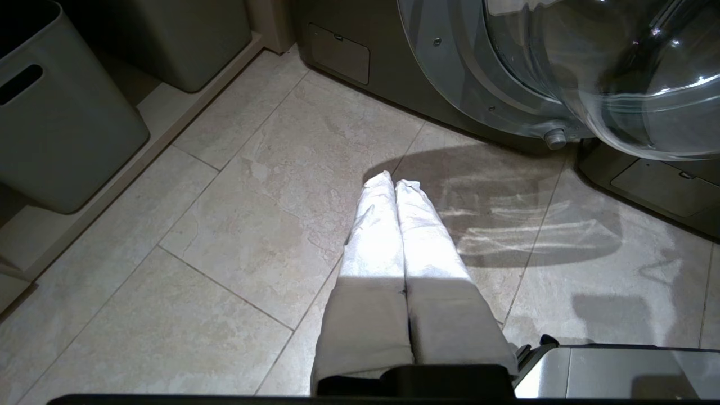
How far off is the point at (405, 106) from whoever took this picture?
=> 87.5 centimeters
The point at (645, 327) to the point at (322, 233), how far?
=> 65.2 centimeters
What's the camera depth reading for the point at (113, 383)?
=> 63.2 centimeters
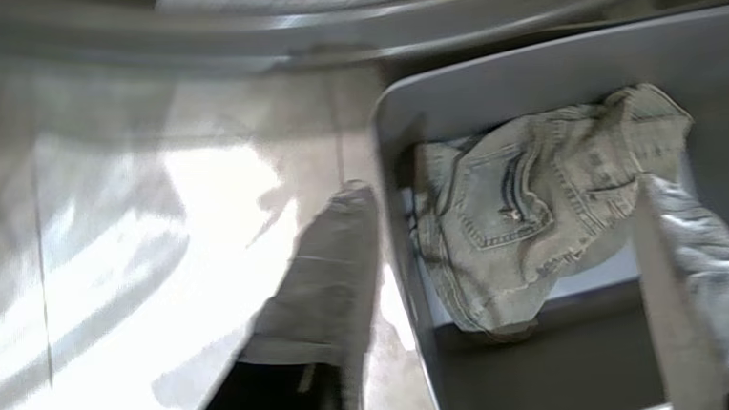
How far off is the point at (707, 194) from whoever took this picture?
=> 62.9 centimeters
The point at (490, 238) to the point at (510, 328), how far?
=> 10.2 centimeters
What's the camera depth reading for the point at (51, 14)?
=> 37.9 centimeters
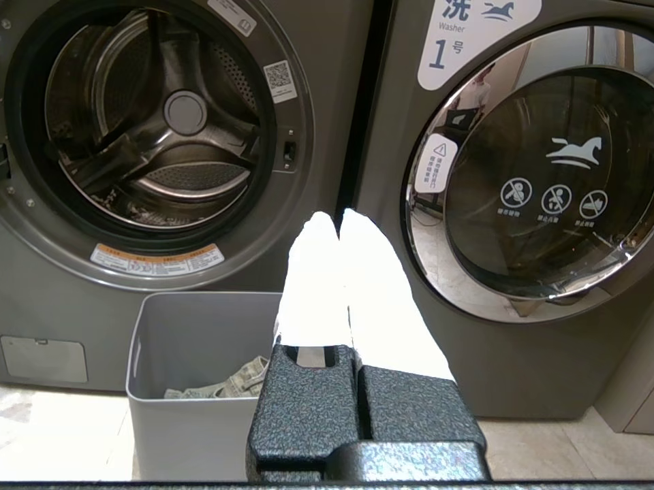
How far off is the point at (127, 93) from whoever took this picture?
=> 113.7 centimeters
The point at (220, 133) to the point at (193, 171), how far?
=> 13.2 centimeters
What's the camera depth reading for the point at (193, 171)?
=> 123.5 centimeters
